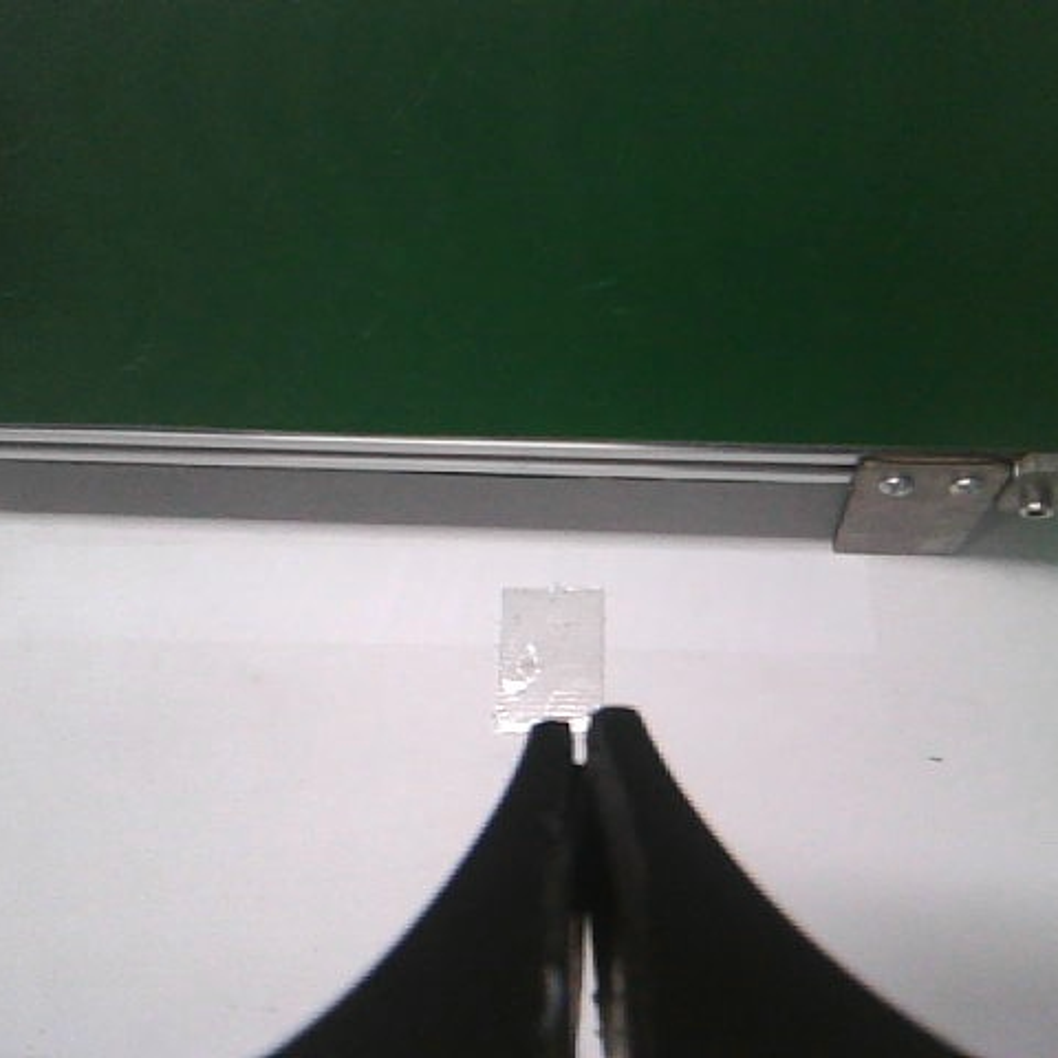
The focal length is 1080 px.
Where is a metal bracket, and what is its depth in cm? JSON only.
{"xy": [922, 505], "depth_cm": 26.7}
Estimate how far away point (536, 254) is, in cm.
27.2
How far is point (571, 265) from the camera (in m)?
0.270
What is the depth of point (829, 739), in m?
0.294
